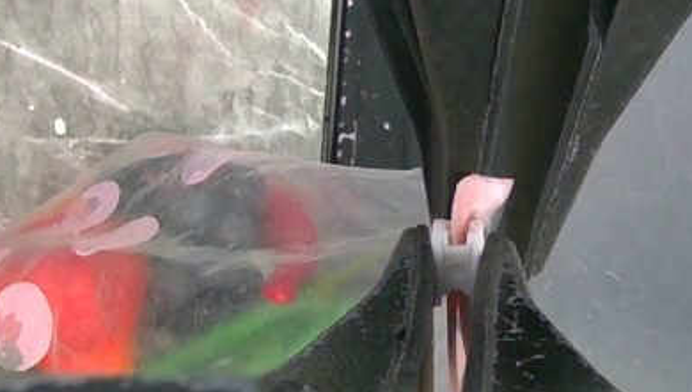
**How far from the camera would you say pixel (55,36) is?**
42.1 cm

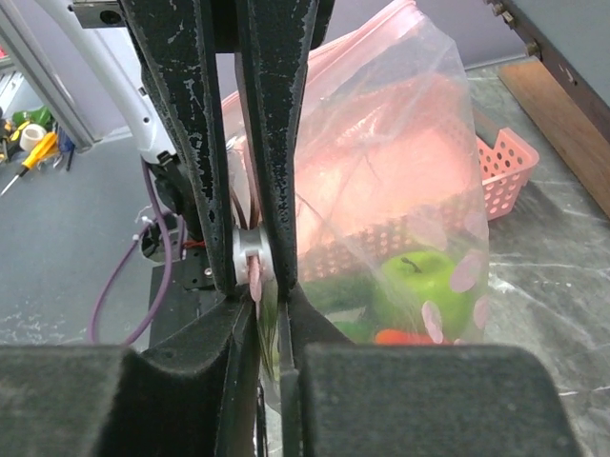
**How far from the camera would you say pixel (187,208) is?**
45.3 cm

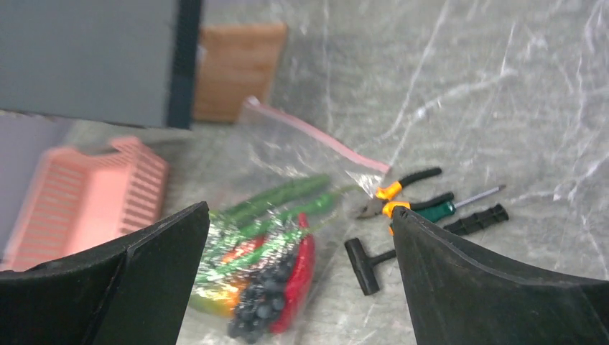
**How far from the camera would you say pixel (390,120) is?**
48.7 cm

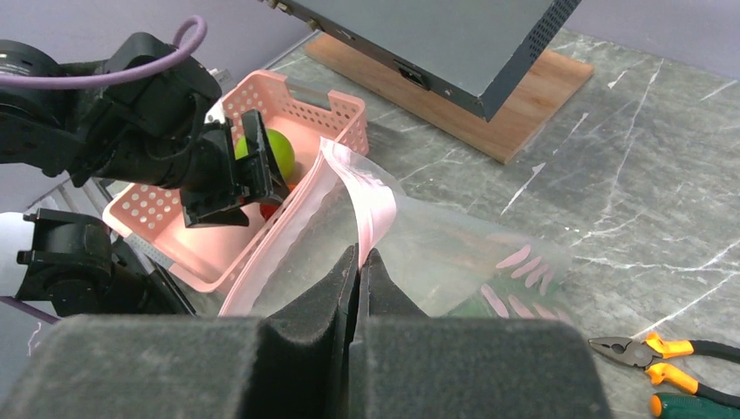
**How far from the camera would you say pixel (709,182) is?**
43.7 cm

